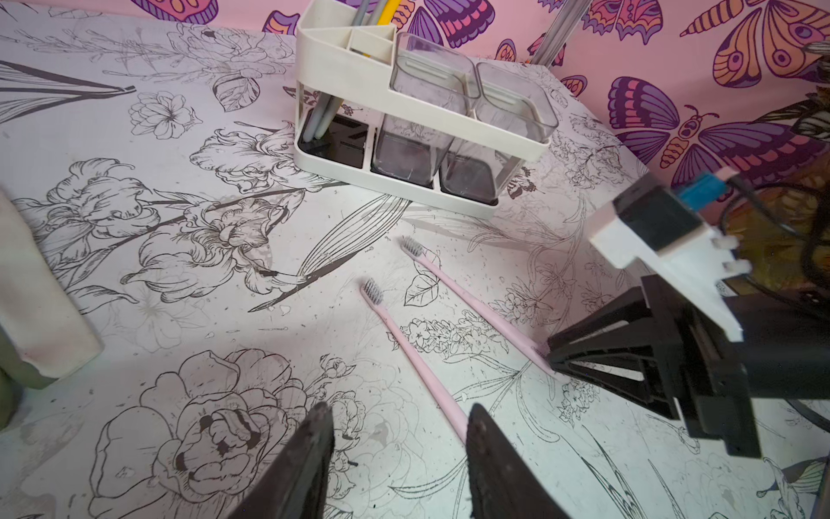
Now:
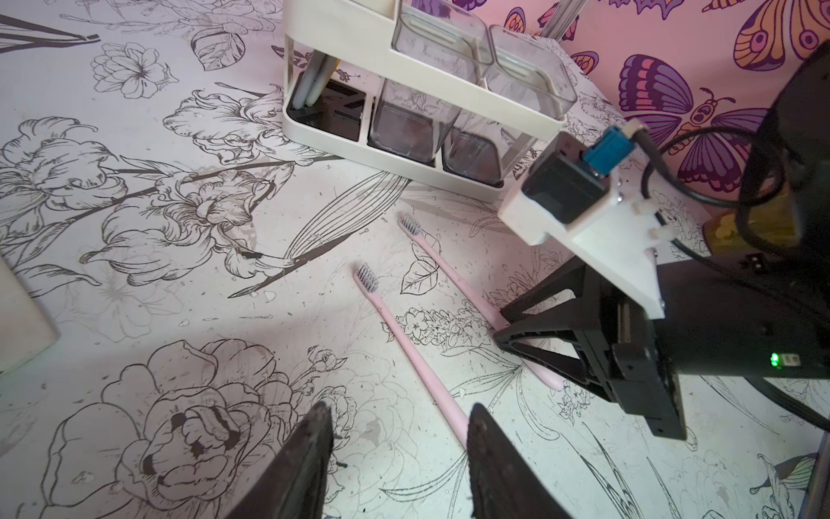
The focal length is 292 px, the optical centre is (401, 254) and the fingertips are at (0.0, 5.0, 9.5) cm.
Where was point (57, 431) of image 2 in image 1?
[102, 431]
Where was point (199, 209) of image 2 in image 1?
[222, 233]
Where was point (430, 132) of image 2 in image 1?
[428, 157]
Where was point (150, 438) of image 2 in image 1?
[181, 438]
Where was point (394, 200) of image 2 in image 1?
[396, 220]
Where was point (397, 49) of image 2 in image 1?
[395, 88]
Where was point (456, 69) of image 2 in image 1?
[448, 103]
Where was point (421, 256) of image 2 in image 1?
[422, 271]
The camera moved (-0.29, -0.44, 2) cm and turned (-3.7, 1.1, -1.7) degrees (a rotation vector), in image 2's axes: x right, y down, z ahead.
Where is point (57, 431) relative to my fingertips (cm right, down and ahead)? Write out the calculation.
In image 1: (102, 431)
Lens distortion: small
With the camera's turn undone = (102, 431) rotated by (3.7, -1.1, 1.7) degrees = (96, 401)
Disparity in x = 96 - 57 = 39 px
Pixels from centre = 96 - 401 = -305 px
Depth = (focal length * move right - pixels from centre * move ahead) / disparity = (292 * (-0.29) - (-305) * 2) / 39 = (-84.68 - (-610)) / 39 = 525.32 / 39 = 13.5 cm
Right of the camera: about -16.0 cm
Down from the camera: about 7.7 cm
From the fingertips = (right, down, depth) - fingertips = (-16.0, 7.7, 13.5) - (0.0, 5.0, 9.5) = (-16.0, 2.7, 4.0) cm
If I closed now, would that point be between the fingertips? no
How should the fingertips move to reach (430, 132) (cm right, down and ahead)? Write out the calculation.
In image 1: (428, 157)
Lens distortion: small
With the camera's turn undone = (428, 157) rotated by (3.7, -1.1, 1.7) degrees = (426, 137)
Disparity in y = 137 - 132 = 5 px, too small to triangulate
Depth: about 28.6 cm
Right of the camera: about 2.9 cm
Down from the camera: about -11.2 cm
From the fingertips = (right, down, depth) - fingertips = (2.9, -11.2, 28.6) - (0.0, 5.0, 9.5) = (2.9, -16.2, 19.1) cm
If I closed now, would that point be between the fingertips? no
